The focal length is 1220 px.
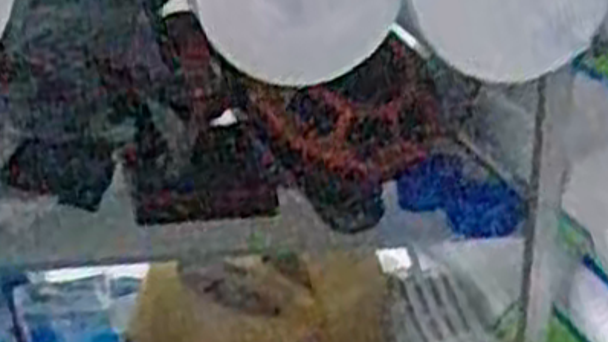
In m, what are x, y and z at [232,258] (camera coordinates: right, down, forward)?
(-0.040, 0.050, 0.695)

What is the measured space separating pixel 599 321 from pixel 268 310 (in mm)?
197

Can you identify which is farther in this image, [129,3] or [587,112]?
[587,112]

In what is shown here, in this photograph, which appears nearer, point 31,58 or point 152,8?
point 152,8

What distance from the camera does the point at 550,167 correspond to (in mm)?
654

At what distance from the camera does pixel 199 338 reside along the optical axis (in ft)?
2.442

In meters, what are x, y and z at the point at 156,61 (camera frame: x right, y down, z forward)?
(-0.065, -0.048, 0.540)

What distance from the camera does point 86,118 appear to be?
2.005ft

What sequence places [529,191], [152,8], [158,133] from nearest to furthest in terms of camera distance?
[152,8]
[158,133]
[529,191]

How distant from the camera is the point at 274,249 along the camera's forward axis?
0.695 metres

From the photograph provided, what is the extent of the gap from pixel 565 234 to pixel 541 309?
47mm

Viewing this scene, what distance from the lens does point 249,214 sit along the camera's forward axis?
67.0cm

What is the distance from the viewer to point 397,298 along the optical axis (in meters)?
0.782

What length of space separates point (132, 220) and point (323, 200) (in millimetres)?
105

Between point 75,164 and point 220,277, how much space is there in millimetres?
120

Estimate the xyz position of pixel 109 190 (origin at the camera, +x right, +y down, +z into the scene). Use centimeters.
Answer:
(-10.3, 1.0, 64.4)

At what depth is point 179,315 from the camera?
0.730 m

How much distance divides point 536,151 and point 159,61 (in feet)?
0.734

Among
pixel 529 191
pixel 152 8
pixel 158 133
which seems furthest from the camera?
pixel 529 191

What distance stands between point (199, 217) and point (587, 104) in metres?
0.212

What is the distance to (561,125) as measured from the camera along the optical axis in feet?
2.102

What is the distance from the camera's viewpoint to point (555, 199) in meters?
0.659
